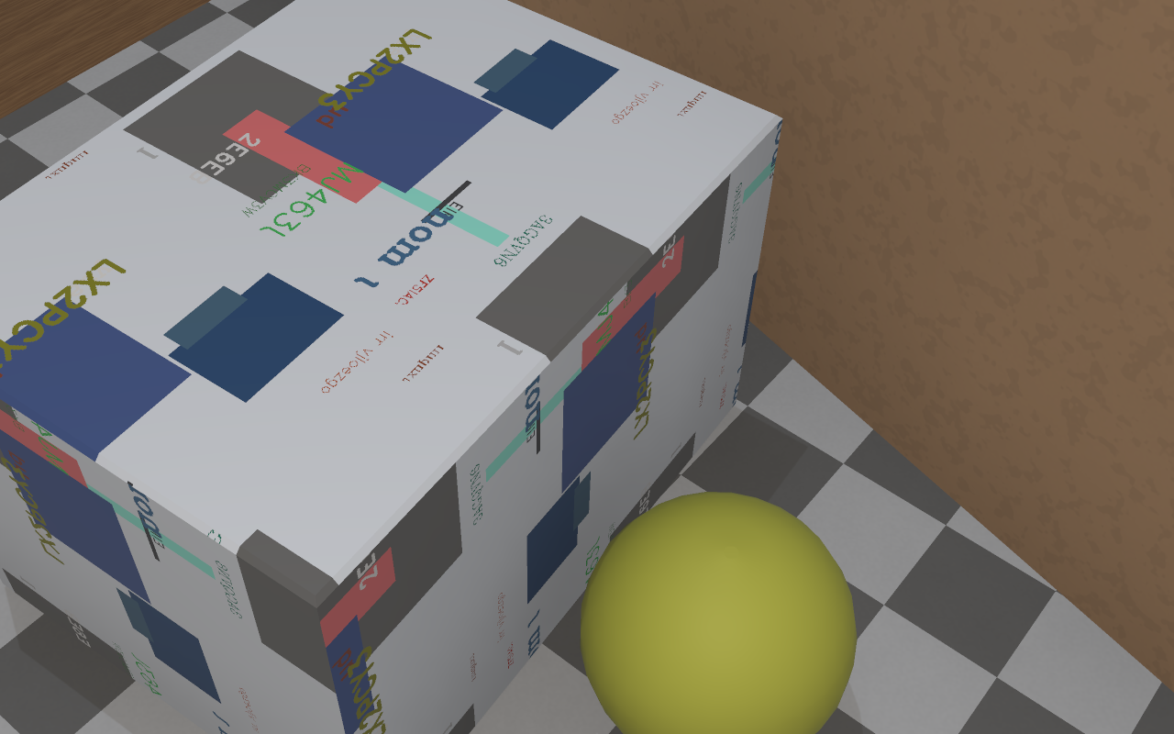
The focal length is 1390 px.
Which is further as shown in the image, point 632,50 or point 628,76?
point 632,50

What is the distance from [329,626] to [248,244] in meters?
0.06

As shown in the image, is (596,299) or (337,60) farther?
(337,60)

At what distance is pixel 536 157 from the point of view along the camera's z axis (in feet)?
0.65

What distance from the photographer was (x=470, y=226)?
18.7 centimetres

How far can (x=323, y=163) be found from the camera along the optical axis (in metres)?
0.20

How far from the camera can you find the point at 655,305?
19.5 cm

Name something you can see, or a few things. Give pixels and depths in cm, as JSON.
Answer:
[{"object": "ball", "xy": [717, 621], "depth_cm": 18.2}]

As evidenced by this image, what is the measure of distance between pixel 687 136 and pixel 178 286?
2.93 inches

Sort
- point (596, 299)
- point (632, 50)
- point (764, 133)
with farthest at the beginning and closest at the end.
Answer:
point (632, 50) → point (764, 133) → point (596, 299)

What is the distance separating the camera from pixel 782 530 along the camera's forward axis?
0.629 feet

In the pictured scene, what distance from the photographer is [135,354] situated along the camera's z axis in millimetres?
170

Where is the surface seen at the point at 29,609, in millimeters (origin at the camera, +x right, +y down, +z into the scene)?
(-90, 39, 223)

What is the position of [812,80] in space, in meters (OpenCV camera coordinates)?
(0.036, -0.046, 0.222)

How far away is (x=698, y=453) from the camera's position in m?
0.25

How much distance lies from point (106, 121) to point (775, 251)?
0.501 ft

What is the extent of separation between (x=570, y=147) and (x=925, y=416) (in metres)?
0.08

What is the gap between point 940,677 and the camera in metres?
0.22
